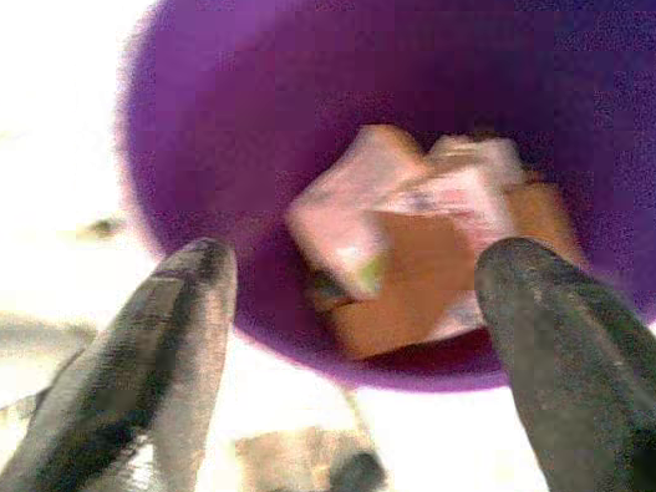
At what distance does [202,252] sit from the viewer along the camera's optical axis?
90mm

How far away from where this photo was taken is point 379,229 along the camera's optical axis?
387 millimetres

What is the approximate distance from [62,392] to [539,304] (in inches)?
2.64

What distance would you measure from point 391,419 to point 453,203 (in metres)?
0.359

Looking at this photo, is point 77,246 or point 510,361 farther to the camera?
point 77,246

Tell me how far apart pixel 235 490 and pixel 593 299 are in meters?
0.781

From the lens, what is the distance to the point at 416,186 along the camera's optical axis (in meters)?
0.373

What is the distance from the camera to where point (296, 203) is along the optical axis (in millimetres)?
432

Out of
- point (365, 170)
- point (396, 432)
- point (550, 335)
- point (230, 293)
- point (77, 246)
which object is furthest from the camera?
point (77, 246)

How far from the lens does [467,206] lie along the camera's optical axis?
35.8 cm

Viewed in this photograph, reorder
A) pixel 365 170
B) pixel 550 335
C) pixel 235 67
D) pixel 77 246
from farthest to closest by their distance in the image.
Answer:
1. pixel 77 246
2. pixel 365 170
3. pixel 235 67
4. pixel 550 335

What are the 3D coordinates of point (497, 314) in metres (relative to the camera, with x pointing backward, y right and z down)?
(-0.096, 0.031, 0.013)

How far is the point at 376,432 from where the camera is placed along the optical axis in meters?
0.705

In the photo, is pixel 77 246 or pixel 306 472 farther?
pixel 77 246

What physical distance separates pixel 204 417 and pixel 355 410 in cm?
71.4

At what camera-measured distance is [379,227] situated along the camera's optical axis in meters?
0.387

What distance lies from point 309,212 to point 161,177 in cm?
17.5

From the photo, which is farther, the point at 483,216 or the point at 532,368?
the point at 483,216

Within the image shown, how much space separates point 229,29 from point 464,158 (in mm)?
190

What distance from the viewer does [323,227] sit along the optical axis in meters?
0.405

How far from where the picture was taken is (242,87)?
32.8 cm

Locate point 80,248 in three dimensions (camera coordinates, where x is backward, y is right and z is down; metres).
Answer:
(-0.957, -0.478, 0.004)

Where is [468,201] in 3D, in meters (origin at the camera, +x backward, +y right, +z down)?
(-0.358, 0.099, -0.032)
